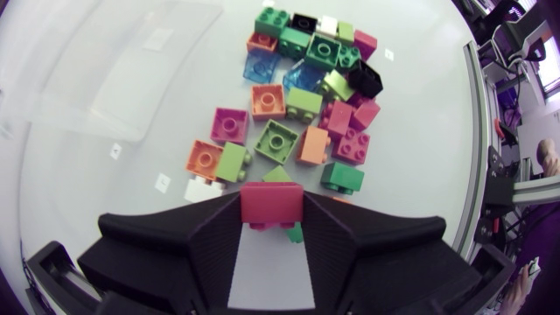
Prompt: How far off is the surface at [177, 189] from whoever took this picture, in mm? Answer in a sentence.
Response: Looking through the camera, the surface at [177, 189] is about 188 mm away.

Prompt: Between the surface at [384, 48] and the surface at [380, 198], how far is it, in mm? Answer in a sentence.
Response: The direct distance between the surface at [380, 198] and the surface at [384, 48] works out to 212 mm.

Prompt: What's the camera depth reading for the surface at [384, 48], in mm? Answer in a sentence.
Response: The estimated depth of the surface at [384, 48] from the camera is 237 mm.

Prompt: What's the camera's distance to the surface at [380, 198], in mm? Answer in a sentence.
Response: Measured from the camera, the surface at [380, 198] is 194 mm away.

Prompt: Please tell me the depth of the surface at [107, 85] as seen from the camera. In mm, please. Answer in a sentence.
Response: The depth of the surface at [107, 85] is 210 mm.

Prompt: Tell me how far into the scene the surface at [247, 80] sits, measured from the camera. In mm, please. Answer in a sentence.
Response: In camera coordinates, the surface at [247, 80] has a depth of 215 mm.

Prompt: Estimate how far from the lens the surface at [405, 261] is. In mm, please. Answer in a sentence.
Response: The camera sees the surface at [405, 261] at a depth of 34 mm.

